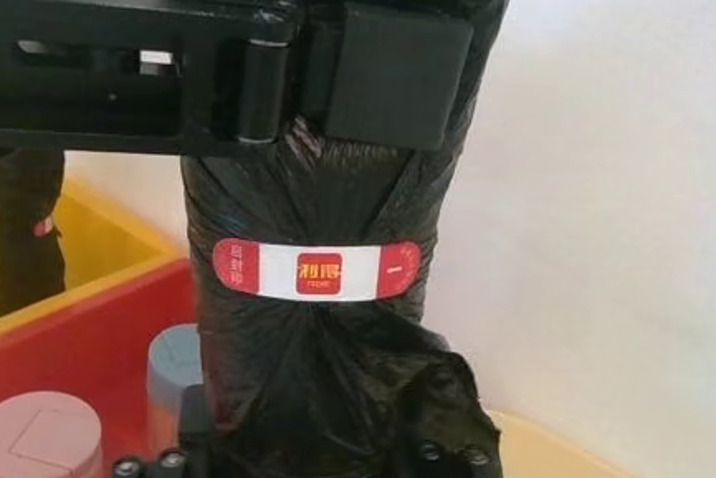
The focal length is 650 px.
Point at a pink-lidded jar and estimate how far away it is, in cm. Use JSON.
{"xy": [37, 442], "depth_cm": 25.4}
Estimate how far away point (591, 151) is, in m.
0.23
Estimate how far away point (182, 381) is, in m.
0.30
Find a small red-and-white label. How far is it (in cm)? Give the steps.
Location: (349, 273)
Edges: (215, 268), (416, 274)
Apparent size = √((416 − 215)² + (274 − 268)²) = 201 px
True size ≈ 3.8 cm
Distance from the camera = focal length × true size ÷ apparent size = 650 × 3.8 ÷ 201 = 12.3 cm
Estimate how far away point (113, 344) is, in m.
0.38
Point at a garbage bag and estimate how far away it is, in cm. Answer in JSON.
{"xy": [311, 381], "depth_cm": 13.2}
